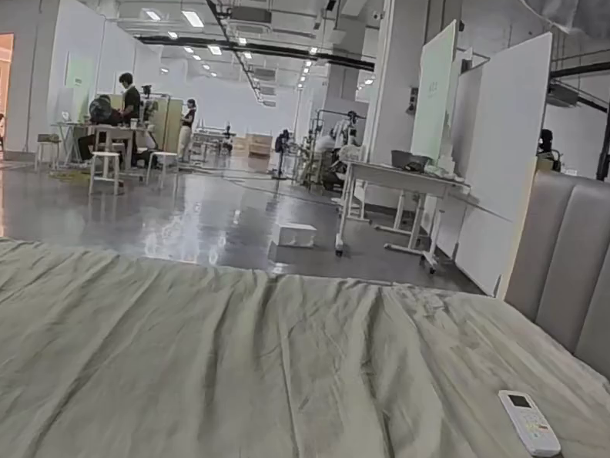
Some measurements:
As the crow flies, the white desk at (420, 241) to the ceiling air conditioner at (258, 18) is 207.3 in.
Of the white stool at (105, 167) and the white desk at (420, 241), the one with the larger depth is the white stool.
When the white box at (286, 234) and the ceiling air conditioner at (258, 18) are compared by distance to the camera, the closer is the white box.
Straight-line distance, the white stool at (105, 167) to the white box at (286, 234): 102.1 in.
